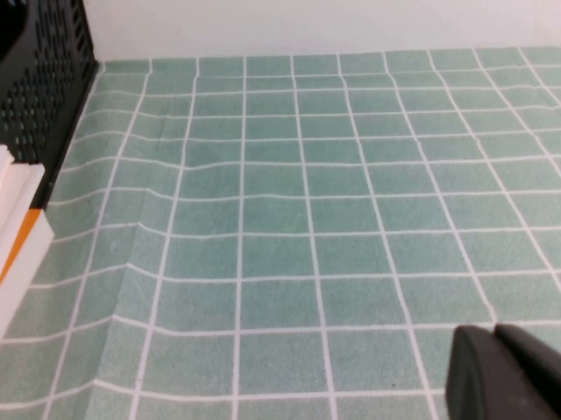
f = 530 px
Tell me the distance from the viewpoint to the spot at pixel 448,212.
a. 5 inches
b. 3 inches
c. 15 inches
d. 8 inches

c

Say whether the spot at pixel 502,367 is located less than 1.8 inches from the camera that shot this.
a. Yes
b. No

b

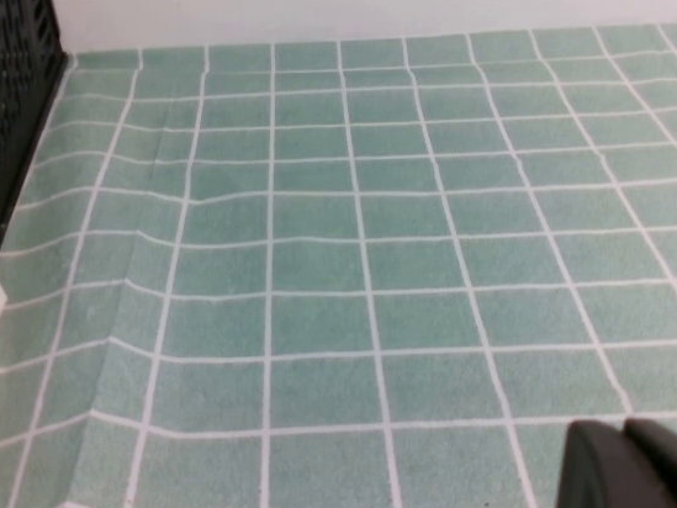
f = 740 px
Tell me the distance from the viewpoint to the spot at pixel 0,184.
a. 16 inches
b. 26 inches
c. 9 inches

a

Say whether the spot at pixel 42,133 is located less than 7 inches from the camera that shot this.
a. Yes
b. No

b

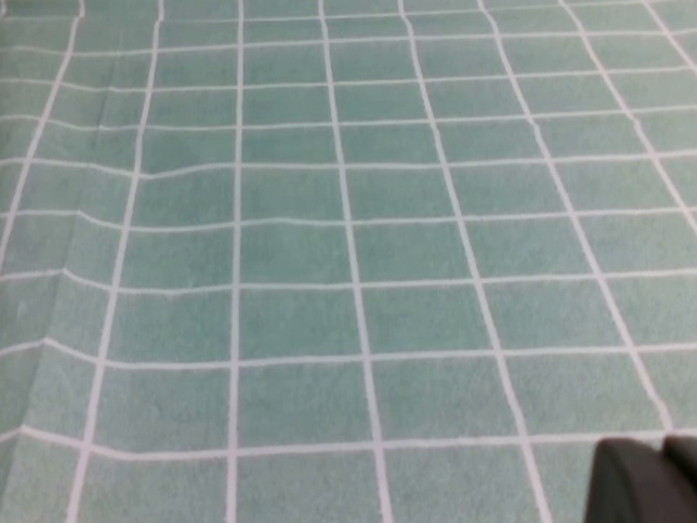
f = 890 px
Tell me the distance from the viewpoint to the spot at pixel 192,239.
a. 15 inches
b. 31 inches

a

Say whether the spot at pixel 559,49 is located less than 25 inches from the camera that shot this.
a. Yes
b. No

a

